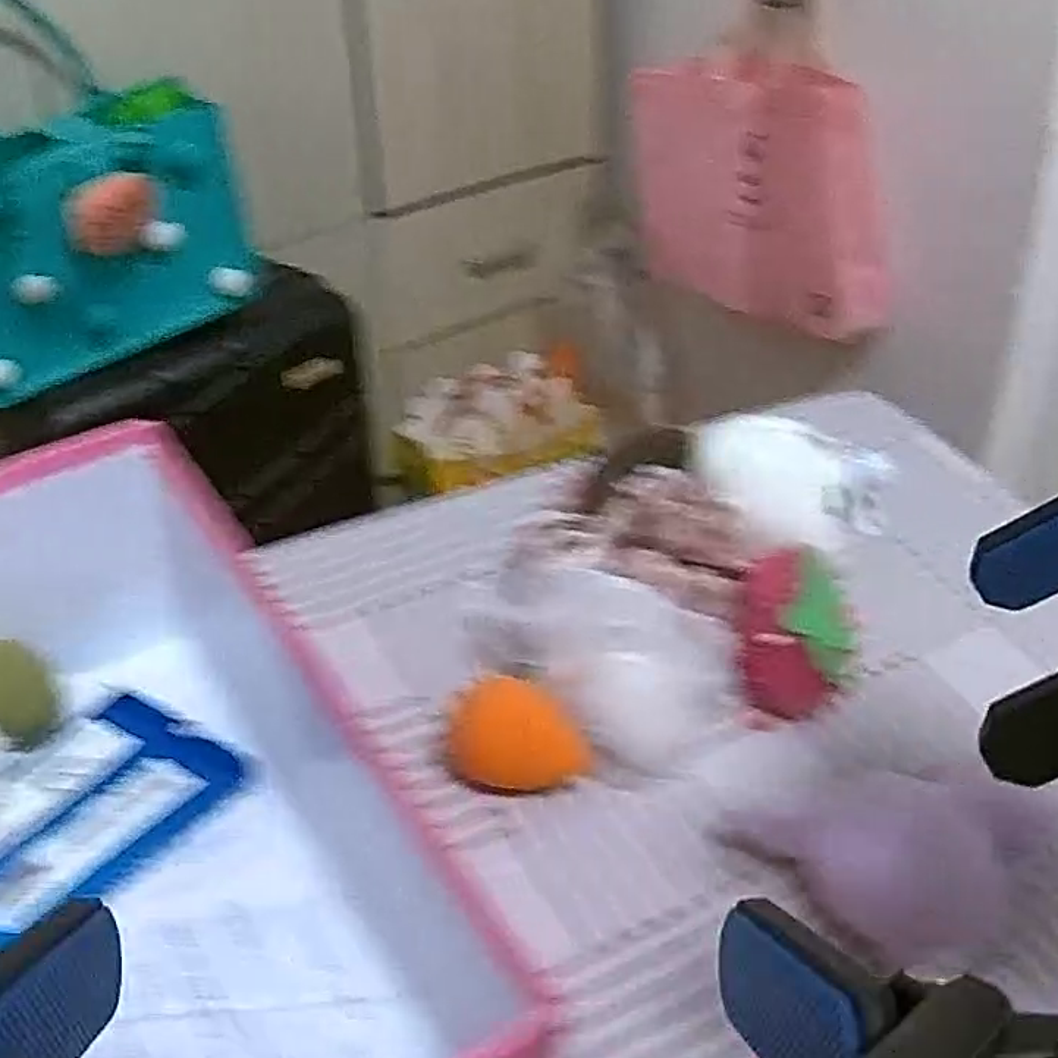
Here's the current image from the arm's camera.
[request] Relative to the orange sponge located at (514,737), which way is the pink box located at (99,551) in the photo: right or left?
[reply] left
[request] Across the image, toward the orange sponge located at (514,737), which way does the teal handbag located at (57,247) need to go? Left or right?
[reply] right
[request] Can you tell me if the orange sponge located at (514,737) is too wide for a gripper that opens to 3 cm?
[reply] yes
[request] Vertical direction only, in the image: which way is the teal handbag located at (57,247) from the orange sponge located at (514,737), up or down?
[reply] up
